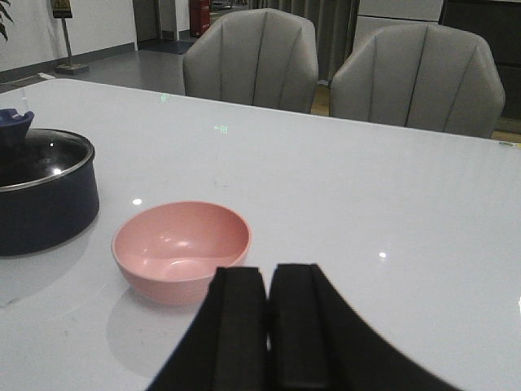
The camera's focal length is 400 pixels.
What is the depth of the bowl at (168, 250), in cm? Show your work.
Actual size ≈ 13.1 cm
Edges: (133, 288), (225, 207)
Apparent size = √((225 − 133)² + (288 − 207)²) = 123 px
Depth = focal length × actual size ÷ apparent size = 400 × 13.1 ÷ 123 = 42.6 cm
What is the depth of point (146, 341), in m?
0.357
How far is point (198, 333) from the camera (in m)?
0.083
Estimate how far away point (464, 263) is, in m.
0.469
